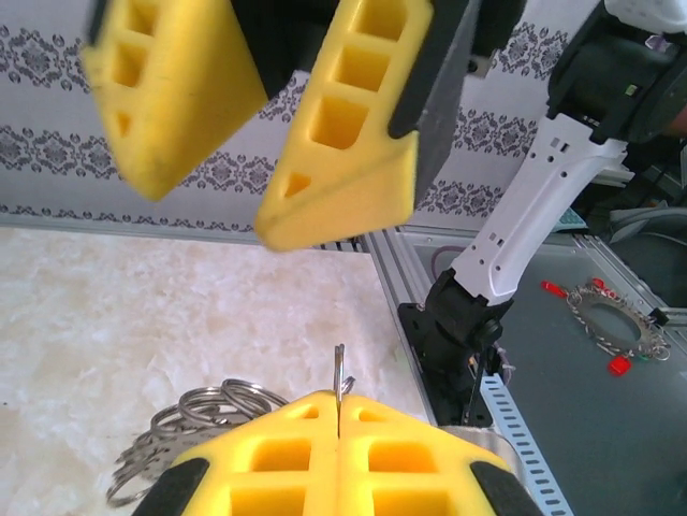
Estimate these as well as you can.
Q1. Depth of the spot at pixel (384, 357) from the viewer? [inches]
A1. 22.0

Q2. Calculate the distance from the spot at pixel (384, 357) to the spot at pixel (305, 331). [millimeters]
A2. 110

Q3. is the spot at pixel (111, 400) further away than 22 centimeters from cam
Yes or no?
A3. Yes.

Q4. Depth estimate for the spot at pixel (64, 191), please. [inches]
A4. 26.0

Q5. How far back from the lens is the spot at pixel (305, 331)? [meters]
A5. 0.562

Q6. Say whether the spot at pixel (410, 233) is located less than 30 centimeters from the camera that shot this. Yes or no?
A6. No.

